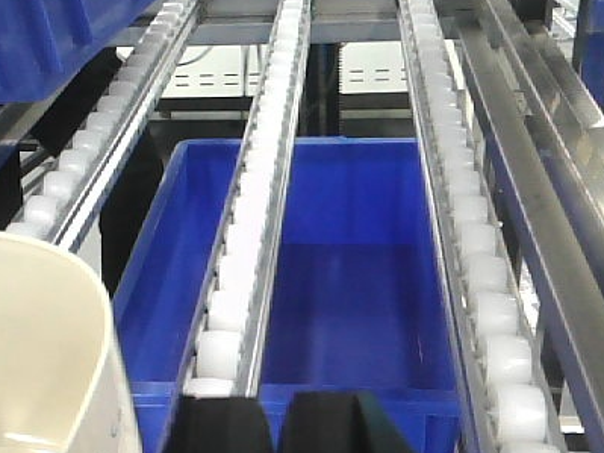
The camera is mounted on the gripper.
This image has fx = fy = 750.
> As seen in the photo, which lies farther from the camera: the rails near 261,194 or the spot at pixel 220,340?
The rails near 261,194
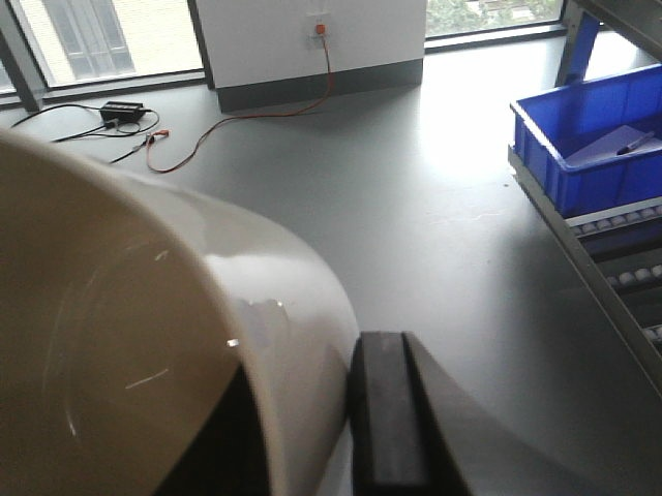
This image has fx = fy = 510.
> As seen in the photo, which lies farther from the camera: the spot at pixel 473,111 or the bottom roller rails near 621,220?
The spot at pixel 473,111
